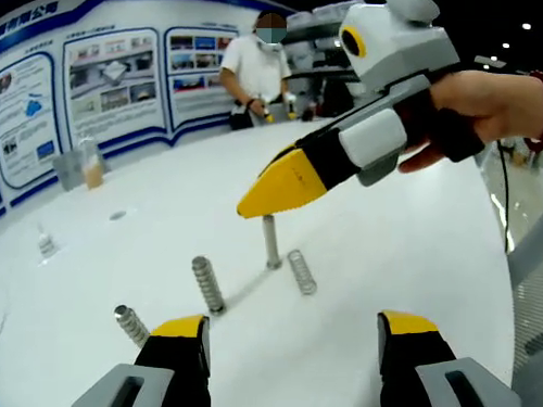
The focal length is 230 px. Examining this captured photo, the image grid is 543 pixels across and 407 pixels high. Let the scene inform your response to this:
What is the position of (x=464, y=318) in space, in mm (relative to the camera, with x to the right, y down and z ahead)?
(164, 100, 127)

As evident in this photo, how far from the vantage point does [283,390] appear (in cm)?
11.5

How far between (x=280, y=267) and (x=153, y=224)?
23.9 centimetres

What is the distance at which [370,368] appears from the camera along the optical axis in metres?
0.118

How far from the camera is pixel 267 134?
107.7 centimetres

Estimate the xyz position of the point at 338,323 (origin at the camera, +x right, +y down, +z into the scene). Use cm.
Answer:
(5.2, 9.6, 16.0)

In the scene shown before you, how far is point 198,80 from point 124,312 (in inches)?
98.78

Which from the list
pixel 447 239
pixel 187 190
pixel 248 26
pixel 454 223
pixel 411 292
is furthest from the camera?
pixel 248 26

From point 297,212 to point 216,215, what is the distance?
0.124m

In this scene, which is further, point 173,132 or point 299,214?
point 173,132

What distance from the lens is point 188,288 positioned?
0.215m

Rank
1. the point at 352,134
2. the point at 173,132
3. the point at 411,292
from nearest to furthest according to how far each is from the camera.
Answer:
the point at 352,134
the point at 411,292
the point at 173,132

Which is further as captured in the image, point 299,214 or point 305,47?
point 305,47

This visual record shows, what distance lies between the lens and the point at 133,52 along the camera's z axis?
1.482 m

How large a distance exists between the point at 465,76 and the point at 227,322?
0.856ft

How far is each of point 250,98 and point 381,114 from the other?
4.566 feet

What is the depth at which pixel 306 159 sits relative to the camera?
131 mm

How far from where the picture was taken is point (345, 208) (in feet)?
1.086

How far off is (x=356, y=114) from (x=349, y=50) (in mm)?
69

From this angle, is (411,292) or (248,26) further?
(248,26)

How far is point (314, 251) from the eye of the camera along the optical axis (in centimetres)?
25.2

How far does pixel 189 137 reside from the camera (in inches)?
88.94

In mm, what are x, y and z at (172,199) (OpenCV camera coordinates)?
(-201, -9, 435)
